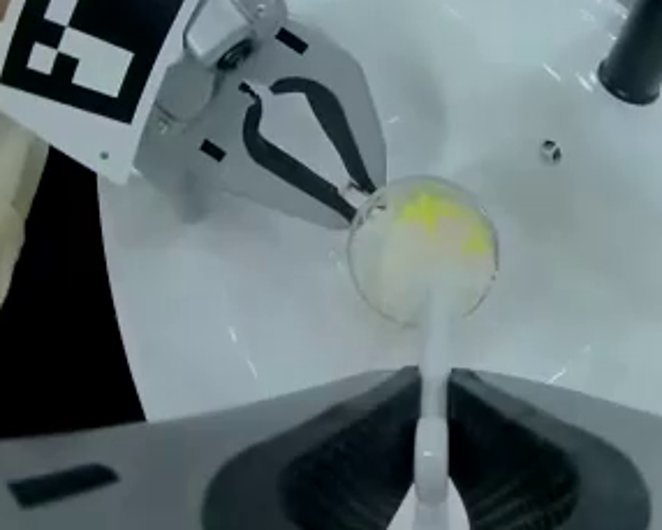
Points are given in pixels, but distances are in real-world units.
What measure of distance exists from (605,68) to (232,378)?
287 mm

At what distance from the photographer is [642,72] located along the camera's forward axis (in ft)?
0.416

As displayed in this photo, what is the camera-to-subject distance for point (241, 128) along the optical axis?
0.551ft

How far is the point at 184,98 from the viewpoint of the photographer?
14.3 cm

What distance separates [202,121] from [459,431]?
16.5cm

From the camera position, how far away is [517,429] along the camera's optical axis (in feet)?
0.225

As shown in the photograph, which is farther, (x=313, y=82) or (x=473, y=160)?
(x=473, y=160)

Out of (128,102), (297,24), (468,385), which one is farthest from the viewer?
(297,24)

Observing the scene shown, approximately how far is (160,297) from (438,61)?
0.236 m

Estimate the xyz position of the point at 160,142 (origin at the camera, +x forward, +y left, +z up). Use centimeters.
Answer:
(15.8, 8.1, 5.3)

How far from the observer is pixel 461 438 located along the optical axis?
0.094m

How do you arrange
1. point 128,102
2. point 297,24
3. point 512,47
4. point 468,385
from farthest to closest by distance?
1. point 512,47
2. point 297,24
3. point 128,102
4. point 468,385

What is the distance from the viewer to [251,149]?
0.176m

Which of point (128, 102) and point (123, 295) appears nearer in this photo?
point (128, 102)

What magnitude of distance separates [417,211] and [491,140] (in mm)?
94

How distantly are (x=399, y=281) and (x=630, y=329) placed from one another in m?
0.137

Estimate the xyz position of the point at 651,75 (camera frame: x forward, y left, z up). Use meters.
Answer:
(0.124, -0.179, 0.106)

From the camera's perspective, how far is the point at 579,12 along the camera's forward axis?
0.169 metres

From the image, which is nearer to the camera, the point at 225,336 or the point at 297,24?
the point at 297,24

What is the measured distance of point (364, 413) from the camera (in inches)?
3.26

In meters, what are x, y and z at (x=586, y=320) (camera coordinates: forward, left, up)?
(0.162, -0.140, -0.037)

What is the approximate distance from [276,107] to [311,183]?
7.3 cm

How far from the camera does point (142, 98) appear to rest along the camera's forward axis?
0.120m
